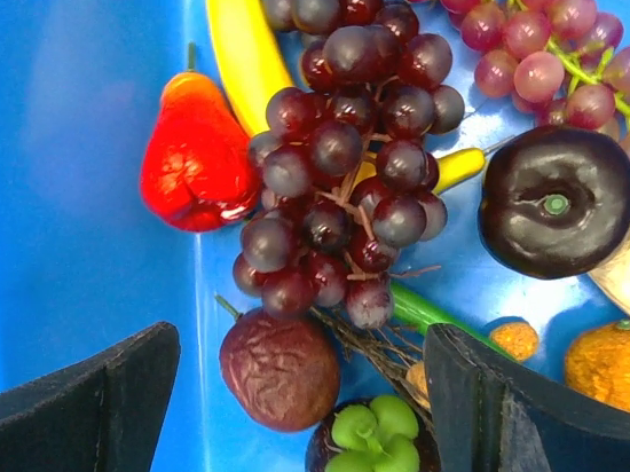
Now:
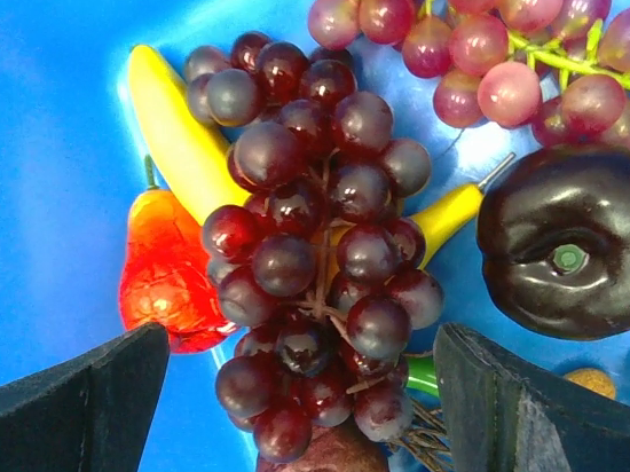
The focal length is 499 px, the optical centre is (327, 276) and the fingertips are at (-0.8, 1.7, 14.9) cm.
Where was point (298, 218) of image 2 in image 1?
[355, 117]
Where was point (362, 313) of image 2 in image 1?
[391, 204]
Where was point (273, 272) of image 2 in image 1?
[330, 149]
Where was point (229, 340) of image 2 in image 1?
[227, 227]
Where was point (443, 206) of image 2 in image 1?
[452, 158]
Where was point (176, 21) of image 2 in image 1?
out of view
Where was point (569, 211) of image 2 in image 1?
[568, 167]
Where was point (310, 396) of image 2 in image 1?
[317, 272]
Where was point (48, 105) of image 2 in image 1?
out of view
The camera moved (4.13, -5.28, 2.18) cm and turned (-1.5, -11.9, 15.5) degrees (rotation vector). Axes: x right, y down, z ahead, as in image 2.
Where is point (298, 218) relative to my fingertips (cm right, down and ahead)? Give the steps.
Match in image 1: (355, 117)
Lens distortion: small
Corrected for the turn = (355, 117) rotated by (1.5, 11.9, -15.5) degrees = (413, 82)
Disparity in y = 82 - 218 = -136 px
Pixels from centre = 82 - 276 = -194 px
Depth = (focal length * move down - pixels from centre * move ahead) / disparity = (499 * (-5.28) - (-194) * 2.18) / (-136) = (-2634.72 - (-422.92)) / (-136) = -2211.8 / (-136) = 16.3 cm
Right of the camera = (x - centre x) * depth / focal length = (298 - 327) * 16.3 / 499 = -0.9 cm
Down from the camera = (y - centre y) * depth / focal length = (218 - 276) * 16.3 / 499 = -1.9 cm
Offset = (right, down, depth) - fingertips = (-0.9, -1.9, 16.3) - (-0.8, 1.7, 14.9) = (-0.1, -3.6, 1.4) cm
If I closed now, would that point be between the fingertips? no
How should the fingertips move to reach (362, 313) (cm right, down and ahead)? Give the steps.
Match in image 1: (391, 204)
Lens distortion: small
Corrected for the turn = (391, 204) rotated by (1.5, 11.9, -15.5) degrees = (475, 157)
Disparity in y = 157 - 313 = -156 px
Pixels from centre = 157 - 276 = -119 px
Depth = (focal length * move down - pixels from centre * move ahead) / disparity = (499 * (-5.28) - (-119) * 2.18) / (-156) = (-2634.72 - (-259.42)) / (-156) = -2375.3 / (-156) = 15.2 cm
Right of the camera = (x - centre x) * depth / focal length = (362 - 327) * 15.2 / 499 = 1.1 cm
Down from the camera = (y - centre y) * depth / focal length = (313 - 276) * 15.2 / 499 = 1.1 cm
Offset = (right, down, depth) - fingertips = (1.1, 1.1, 15.2) - (-0.8, 1.7, 14.9) = (1.9, -0.6, 0.3) cm
If I closed now, would that point be between the fingertips? maybe
